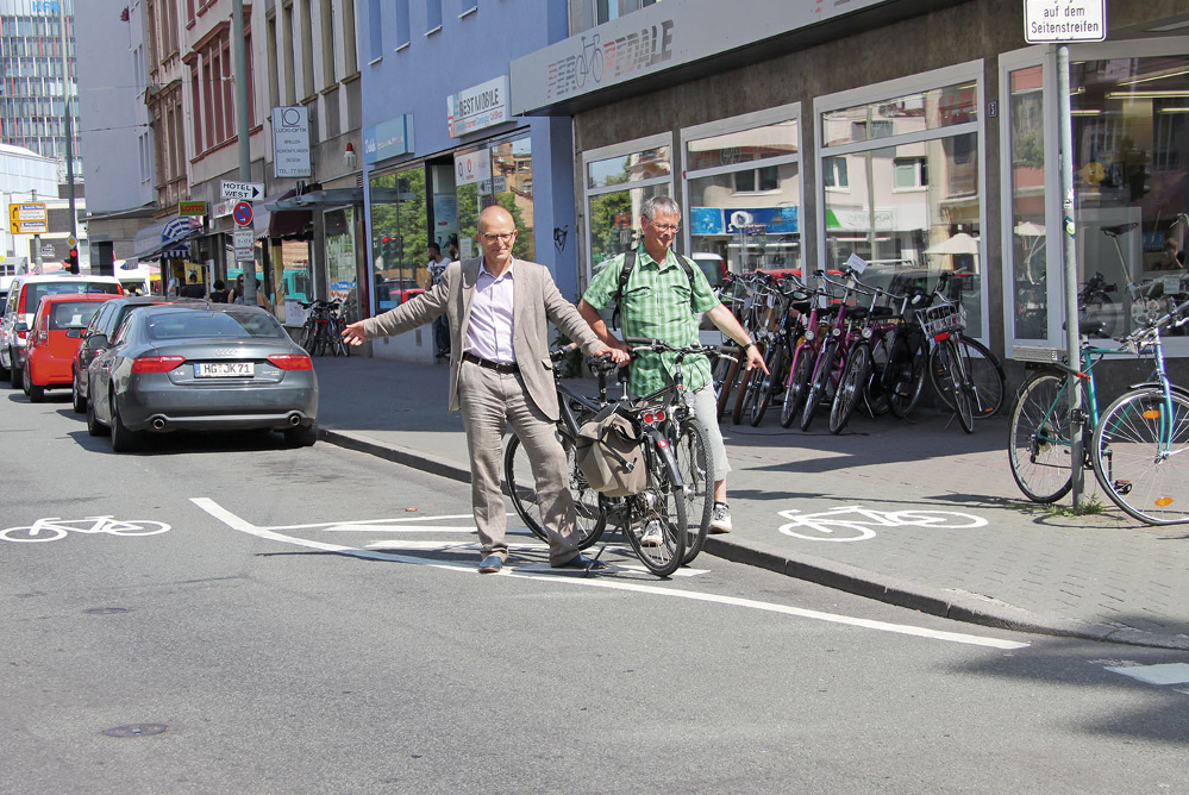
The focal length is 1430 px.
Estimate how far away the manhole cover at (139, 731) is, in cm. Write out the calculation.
Endpoints: (103, 733), (167, 727)
Physical size ≈ 20.8 cm
Size in the image = √((167 - 103)² + (733 - 727)²) = 64 px
Depth = focal length × physical size / size in the image = 1430 × 20.8 / 64 = 464.8 cm
